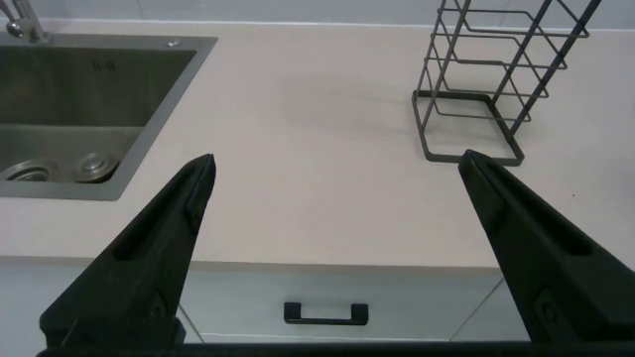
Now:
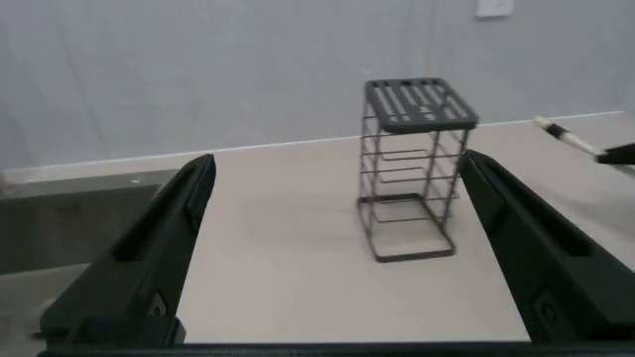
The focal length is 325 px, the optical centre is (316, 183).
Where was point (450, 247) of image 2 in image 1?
[515, 157]
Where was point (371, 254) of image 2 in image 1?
[422, 151]
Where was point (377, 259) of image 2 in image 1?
[428, 157]
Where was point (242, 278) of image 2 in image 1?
[277, 154]
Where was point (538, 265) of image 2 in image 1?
on the gripper
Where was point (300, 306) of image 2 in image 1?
[336, 191]
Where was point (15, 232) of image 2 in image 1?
[57, 84]
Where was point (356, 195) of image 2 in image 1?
[414, 87]
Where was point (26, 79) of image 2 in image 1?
out of view
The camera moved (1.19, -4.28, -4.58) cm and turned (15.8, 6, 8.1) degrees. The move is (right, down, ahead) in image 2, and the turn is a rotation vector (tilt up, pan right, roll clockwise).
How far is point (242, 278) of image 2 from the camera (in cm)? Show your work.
In image 1: (277, 154)
Lens distortion: small
Without the rotation = (277, 154) rotated by (-15.8, -6, -8.1) degrees = (244, 253)
Disparity in y = 253 - 278 = -25 px
Pixels from centre = 253 - 183 = 70 px
Depth = (focal length * move down - pixels from centre * move ahead) / disparity = (325 * (-4.28) - 70 * (-4.58)) / (-25) = (-1391 - (-320.6)) / (-25) = -1070.4 / (-25) = 42.8 cm
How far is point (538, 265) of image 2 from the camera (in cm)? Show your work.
In image 1: it moves with the camera, so can't triangulate
Depth by eye: about 8.6 cm
